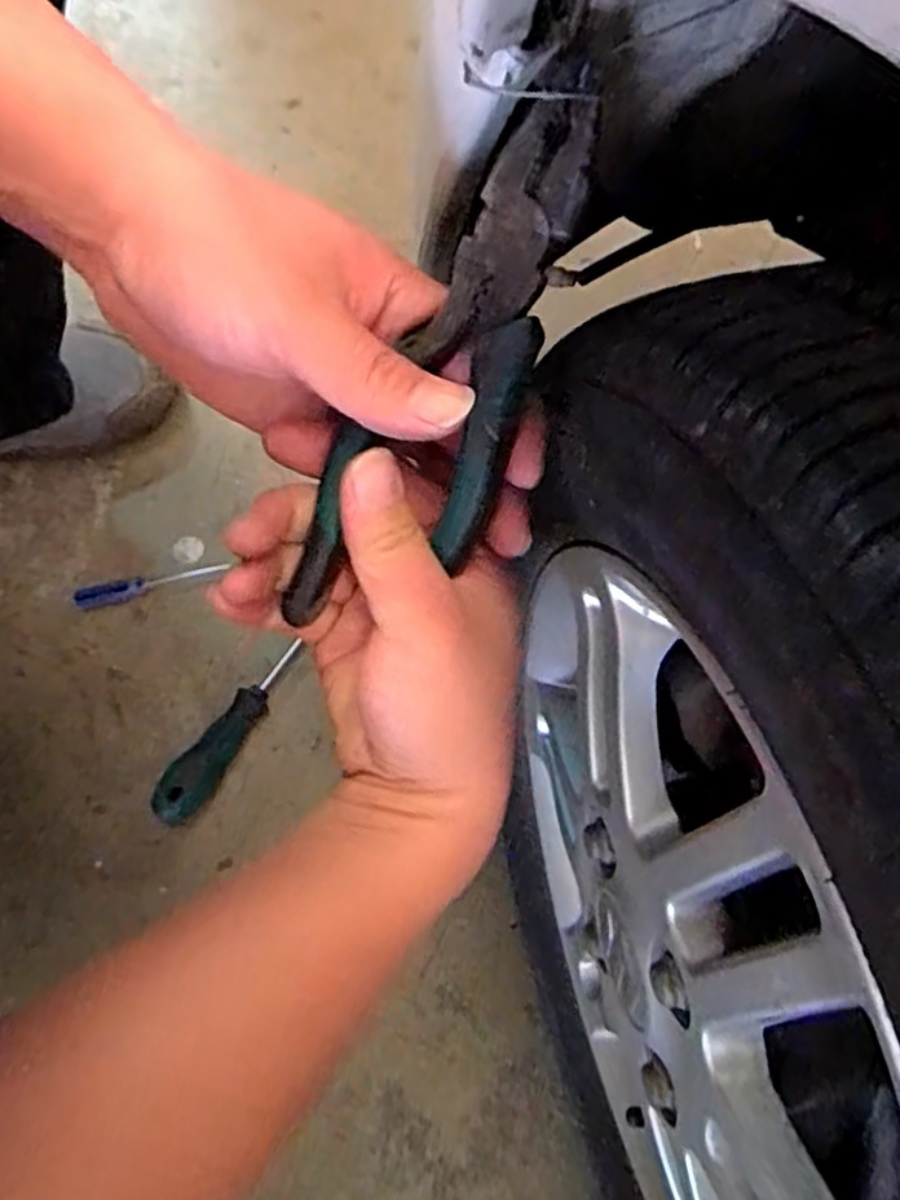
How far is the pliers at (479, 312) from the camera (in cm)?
26.7
